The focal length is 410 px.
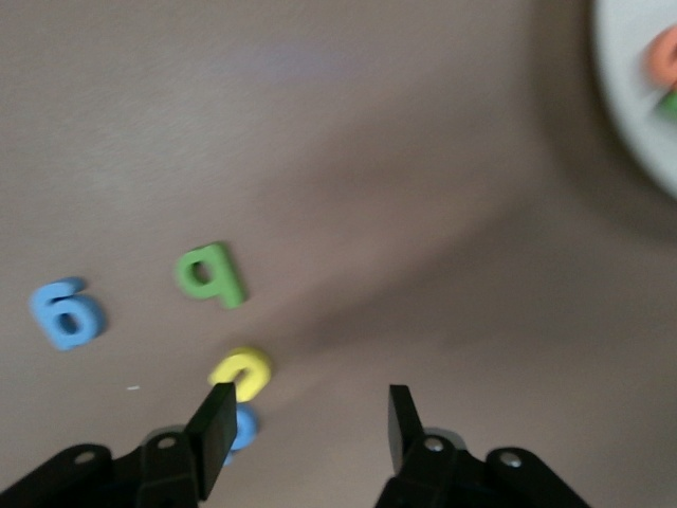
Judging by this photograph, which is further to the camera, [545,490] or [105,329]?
[105,329]

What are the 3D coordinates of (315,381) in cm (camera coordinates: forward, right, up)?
(21.6, -1.3, -6.7)

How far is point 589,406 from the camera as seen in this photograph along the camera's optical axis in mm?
226

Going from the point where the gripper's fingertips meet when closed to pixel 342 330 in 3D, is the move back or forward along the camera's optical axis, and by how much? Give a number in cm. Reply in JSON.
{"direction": "forward", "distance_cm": 4.5}

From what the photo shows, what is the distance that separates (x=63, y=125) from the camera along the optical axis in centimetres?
18.0

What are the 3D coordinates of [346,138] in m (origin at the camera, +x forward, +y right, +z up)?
(0.185, 0.002, 0.053)

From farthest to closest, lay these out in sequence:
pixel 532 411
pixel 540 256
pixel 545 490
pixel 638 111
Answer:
pixel 532 411 → pixel 540 256 → pixel 638 111 → pixel 545 490

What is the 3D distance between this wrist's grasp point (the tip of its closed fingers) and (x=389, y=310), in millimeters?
65

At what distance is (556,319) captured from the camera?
0.21 meters

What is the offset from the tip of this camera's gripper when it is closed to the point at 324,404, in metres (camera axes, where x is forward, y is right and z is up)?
(0.056, 0.002, -0.021)

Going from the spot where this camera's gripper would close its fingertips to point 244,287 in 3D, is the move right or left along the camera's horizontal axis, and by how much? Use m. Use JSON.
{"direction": "left", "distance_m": 0.037}

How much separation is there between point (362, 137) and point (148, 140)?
0.316ft

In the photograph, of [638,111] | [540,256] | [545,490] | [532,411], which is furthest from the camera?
[532,411]

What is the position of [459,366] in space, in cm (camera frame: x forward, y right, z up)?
(21.7, 6.3, -5.9)

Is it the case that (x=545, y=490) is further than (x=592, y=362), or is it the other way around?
(x=592, y=362)

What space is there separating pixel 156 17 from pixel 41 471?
169 millimetres

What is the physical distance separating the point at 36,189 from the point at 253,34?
0.12m

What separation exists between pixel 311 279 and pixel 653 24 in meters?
0.18

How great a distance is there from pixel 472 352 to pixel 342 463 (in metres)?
0.10

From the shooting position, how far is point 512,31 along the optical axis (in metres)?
0.17

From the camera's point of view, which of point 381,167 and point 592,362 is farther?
point 592,362

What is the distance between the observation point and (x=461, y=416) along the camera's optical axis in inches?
8.85

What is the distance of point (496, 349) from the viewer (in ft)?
0.70

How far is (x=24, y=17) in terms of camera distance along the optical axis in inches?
6.68

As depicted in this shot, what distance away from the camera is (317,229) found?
0.641ft

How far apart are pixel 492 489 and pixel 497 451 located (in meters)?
0.01

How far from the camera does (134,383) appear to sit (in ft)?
0.70
